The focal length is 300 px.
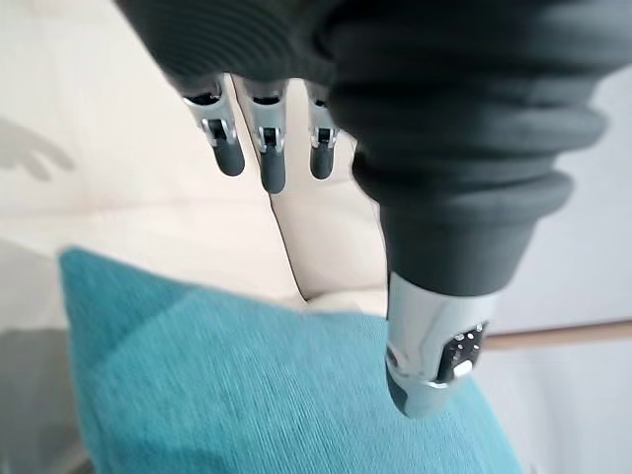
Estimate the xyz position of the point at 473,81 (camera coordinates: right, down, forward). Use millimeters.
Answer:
(21, -22, 41)

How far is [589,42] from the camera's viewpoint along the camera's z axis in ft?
0.12

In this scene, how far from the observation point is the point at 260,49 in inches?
2.50

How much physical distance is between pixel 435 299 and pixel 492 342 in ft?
2.90

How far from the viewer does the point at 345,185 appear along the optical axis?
0.53m

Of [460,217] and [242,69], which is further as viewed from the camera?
[242,69]

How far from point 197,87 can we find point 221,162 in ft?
0.24

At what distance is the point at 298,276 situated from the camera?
1.798ft

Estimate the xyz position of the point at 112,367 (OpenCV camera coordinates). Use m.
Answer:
(-0.081, 0.048, 0.115)

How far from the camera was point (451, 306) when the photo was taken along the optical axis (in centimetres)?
6.2

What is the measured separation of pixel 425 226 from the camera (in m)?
0.06

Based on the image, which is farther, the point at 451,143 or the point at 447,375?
the point at 447,375

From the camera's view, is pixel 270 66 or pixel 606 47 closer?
pixel 606 47

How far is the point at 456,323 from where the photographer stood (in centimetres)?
6.4

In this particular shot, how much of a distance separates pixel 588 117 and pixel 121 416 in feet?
0.53

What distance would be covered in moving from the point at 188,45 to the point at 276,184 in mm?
126

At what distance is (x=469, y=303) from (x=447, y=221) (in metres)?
0.02

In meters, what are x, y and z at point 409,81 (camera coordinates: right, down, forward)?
(0.013, -0.025, 0.045)

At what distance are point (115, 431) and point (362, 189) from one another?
12.9 centimetres

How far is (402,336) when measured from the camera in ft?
0.24

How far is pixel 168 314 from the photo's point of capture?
122 mm
